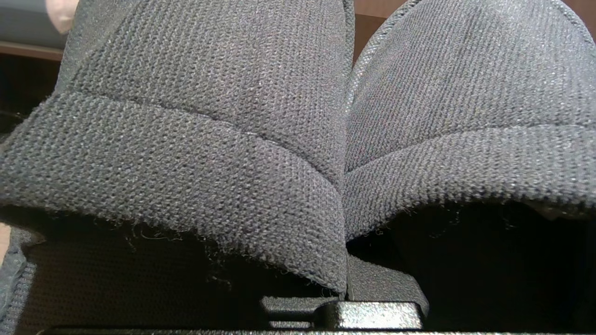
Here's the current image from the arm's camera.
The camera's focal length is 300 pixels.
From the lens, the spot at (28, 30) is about 71.4 cm away.
